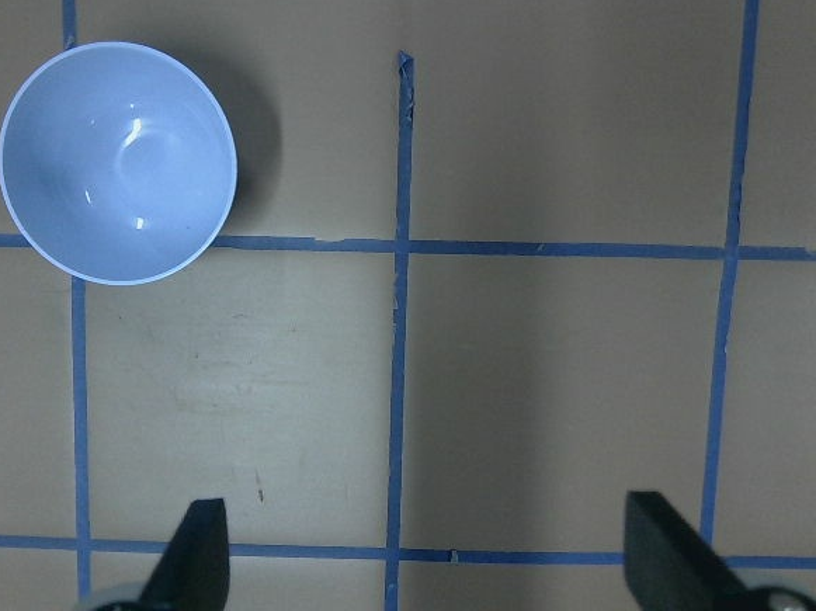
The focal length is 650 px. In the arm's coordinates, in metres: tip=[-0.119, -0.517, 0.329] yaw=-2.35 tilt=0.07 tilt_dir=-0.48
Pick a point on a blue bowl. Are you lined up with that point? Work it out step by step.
Blue bowl: at (118, 169)
Spot straight below the gripper: (399, 331)
Error right in the picture ~ -0.200 m
Error up in the picture ~ 0.124 m
Picture right, in the arm's axes = (cos(yaw), sin(yaw)) = (cos(-2.35), sin(-2.35)) = (-0.703, -0.711)
Picture up, in the arm's axes = (-sin(yaw), cos(yaw)) = (0.711, -0.703)
Move = error right * picture right + error up * picture up = -0.200 * (-0.703, -0.711) + 0.124 * (0.711, -0.703) = (0.229, 0.055) m
New position = tip + move = (-0.119, -0.517) + (0.229, 0.055) = (0.110, -0.462) m
Length of the move = sqrt(0.229**2 + 0.055**2) = 0.236 m
Lined up (within 0.02 m)? 0.236 >= 0.02, so no
